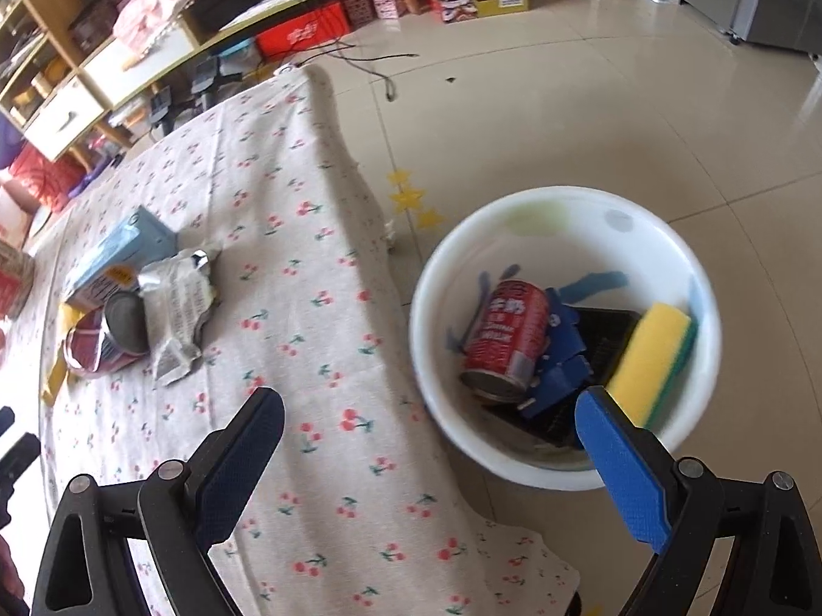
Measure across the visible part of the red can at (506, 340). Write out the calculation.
Physical size: about 5.1 cm
Endpoints: (476, 329), (541, 353)
Size in the image = sqrt((541 - 476)^2 + (353 - 329)^2) = 69 px
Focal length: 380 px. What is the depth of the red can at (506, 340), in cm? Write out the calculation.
Distance from the camera = focal length * physical size / size in the image = 380 * 5.1 / 69 = 28.1 cm
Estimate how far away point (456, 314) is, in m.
0.26
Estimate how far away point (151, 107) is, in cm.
83.0
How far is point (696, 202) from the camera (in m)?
0.55
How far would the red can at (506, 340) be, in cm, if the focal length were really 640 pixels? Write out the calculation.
Distance from the camera = focal length * physical size / size in the image = 640 * 5.1 / 69 = 47.3 cm
